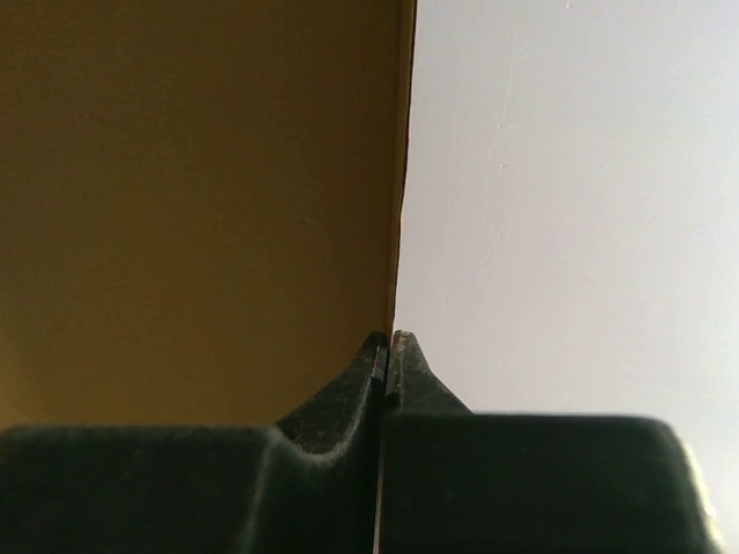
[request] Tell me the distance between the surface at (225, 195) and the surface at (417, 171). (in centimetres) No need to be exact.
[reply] About 38 cm
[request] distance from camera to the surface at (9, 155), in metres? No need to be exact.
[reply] About 0.18 m
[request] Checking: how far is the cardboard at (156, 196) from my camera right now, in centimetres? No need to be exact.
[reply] About 18 cm
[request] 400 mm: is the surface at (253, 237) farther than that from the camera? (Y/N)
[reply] N
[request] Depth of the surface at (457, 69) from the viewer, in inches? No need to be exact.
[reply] About 20 in
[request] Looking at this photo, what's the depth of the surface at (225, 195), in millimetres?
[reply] About 177 mm
